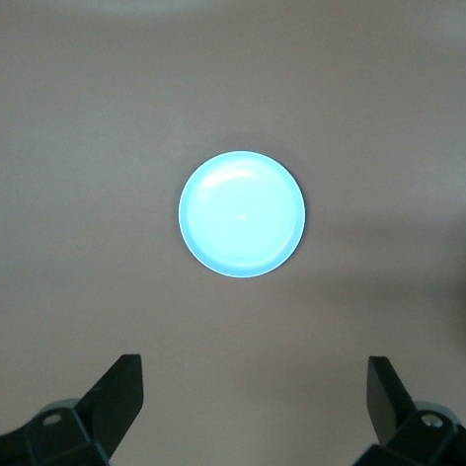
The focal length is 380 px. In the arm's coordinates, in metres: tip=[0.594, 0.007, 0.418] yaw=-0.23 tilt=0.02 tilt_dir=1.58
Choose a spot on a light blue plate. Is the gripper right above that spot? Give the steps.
Light blue plate: pixel (241, 204)
Spot straight below the gripper: (273, 255)
Offset right in the picture: about -0.047 m
Offset up in the picture: about 0.076 m
Picture right, in the arm's axes = (cos(yaw), sin(yaw)) = (cos(-0.23), sin(-0.23)) = (0.974, -0.228)
Picture up, in the arm's axes = (-sin(yaw), cos(yaw)) = (0.228, 0.974)
Move = offset right * picture right + offset up * picture up = -0.047 * (0.974, -0.228) + 0.076 * (0.228, 0.974) = (-0.028, 0.085) m
Target = tip + move = (0.594, 0.007) + (-0.028, 0.085) = (0.566, 0.092) m
Distance to move = sqrt((-0.028)^2 + 0.085^2) = 0.089 m
Lined up (within 0.02 m)? 0.089 >= 0.02, so no
